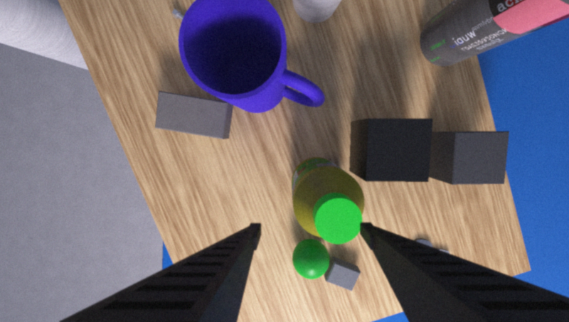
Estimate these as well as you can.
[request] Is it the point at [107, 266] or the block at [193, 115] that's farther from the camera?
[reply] The point at [107, 266].
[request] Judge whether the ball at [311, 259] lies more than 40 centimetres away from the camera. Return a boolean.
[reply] False
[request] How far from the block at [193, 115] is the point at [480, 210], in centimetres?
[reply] 33.0 centimetres.
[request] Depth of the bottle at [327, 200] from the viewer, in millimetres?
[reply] 143 millimetres.
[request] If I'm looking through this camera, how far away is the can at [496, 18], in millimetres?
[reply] 153 millimetres.
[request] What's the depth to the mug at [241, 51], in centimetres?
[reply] 22.8 centimetres.
